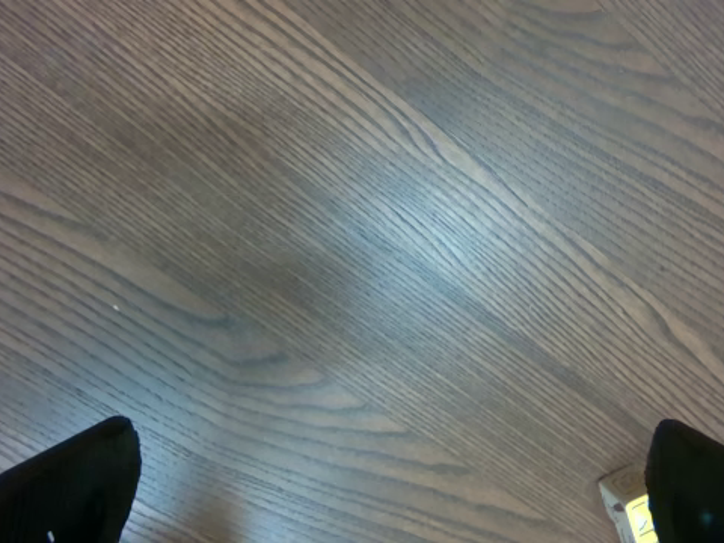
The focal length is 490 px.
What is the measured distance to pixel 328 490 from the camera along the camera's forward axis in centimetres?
30.6

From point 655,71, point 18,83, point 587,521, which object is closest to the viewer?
point 18,83

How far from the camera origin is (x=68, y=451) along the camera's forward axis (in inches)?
3.10

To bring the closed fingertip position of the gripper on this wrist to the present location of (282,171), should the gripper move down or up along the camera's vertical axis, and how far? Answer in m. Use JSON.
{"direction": "up", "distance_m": 0.091}

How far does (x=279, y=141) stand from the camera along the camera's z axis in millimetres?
281

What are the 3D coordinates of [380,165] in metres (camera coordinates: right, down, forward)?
(0.011, -0.063, 0.289)

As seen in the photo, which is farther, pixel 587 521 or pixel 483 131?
pixel 587 521

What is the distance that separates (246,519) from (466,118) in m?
0.279

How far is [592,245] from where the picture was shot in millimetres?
309

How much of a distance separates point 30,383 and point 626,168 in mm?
379

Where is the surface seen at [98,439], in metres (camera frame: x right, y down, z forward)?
(-0.044, 0.028, 0.083)

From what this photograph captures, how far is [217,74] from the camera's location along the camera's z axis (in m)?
0.274

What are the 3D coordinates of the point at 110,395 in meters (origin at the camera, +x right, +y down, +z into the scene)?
(-0.143, 0.071, 0.286)

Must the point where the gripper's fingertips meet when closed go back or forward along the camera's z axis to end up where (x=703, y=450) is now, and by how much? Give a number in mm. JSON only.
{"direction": "back", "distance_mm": 20}

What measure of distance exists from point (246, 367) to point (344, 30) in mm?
202

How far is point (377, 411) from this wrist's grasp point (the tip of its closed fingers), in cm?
21.6

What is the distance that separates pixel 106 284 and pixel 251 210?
9.0cm

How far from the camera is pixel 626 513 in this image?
299mm

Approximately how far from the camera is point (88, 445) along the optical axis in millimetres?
81

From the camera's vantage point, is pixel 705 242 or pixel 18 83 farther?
pixel 705 242

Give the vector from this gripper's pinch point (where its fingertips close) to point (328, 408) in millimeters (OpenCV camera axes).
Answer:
(-24, 49, 206)

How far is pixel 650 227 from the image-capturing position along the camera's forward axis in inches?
12.31

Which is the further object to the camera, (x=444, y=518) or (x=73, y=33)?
(x=444, y=518)

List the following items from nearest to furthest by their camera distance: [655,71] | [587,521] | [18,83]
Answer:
[18,83] → [655,71] → [587,521]

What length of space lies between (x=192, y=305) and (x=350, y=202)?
10.9 centimetres

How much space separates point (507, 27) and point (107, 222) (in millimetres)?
257

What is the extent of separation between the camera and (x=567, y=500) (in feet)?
1.072
